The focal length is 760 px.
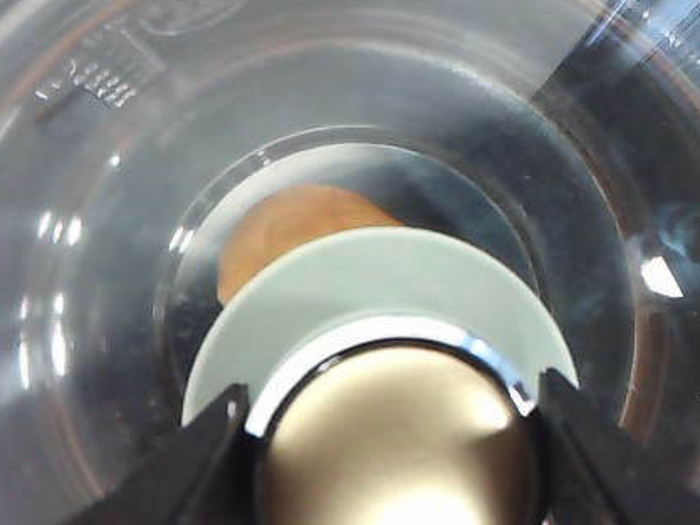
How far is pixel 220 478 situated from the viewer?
10.1 centimetres

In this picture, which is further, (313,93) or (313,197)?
(313,93)

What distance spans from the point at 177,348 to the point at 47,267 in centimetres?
5.9

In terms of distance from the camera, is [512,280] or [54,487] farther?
[54,487]

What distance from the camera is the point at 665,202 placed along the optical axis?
0.21 metres

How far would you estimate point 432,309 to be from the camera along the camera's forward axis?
0.13 m

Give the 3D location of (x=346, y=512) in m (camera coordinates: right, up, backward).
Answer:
(0.000, -0.034, -0.108)

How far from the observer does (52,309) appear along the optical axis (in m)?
0.23

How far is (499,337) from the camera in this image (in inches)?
5.10

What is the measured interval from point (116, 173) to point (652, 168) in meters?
0.15

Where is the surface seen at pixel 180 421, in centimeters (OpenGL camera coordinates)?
(-5.6, -5.3, -26.5)

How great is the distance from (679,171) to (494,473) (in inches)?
4.98

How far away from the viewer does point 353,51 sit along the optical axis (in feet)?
0.78

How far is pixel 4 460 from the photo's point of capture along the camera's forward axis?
0.679ft

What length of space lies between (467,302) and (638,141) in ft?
0.35

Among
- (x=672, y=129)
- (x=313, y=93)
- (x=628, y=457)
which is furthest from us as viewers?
(x=313, y=93)

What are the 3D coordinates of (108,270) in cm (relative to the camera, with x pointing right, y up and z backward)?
(-7.4, -0.2, -24.3)

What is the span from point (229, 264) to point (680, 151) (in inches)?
5.03

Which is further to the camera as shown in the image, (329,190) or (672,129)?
(329,190)

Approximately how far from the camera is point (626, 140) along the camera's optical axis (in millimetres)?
212

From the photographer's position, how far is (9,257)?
20.3 cm

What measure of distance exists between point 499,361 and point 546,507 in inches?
0.85

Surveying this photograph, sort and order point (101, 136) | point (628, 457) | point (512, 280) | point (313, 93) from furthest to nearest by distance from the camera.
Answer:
point (313, 93), point (101, 136), point (512, 280), point (628, 457)
